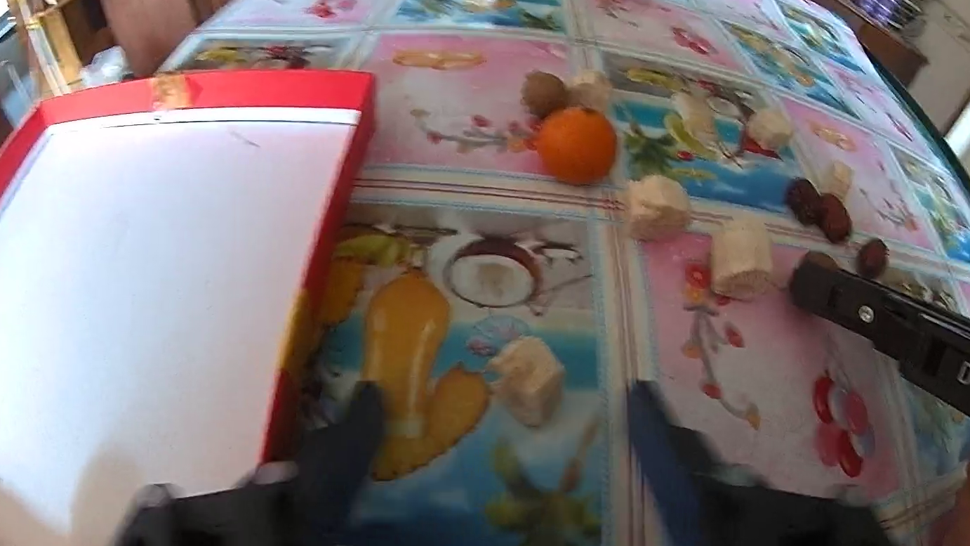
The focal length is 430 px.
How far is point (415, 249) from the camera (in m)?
0.158
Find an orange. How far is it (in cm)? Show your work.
Position in the image: (575, 144)
Opposite edges: (535, 145), (617, 145)
Span in the image = 617 − 535 = 82 px
Actual span ≈ 3.4 cm
Distance = focal length × actual span / span in the image = 430 × 3.4 / 82 = 17.8 cm
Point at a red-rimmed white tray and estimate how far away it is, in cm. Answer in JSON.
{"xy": [139, 255], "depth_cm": 13.3}
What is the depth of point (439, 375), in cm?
13.3
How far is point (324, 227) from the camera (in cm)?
13.0
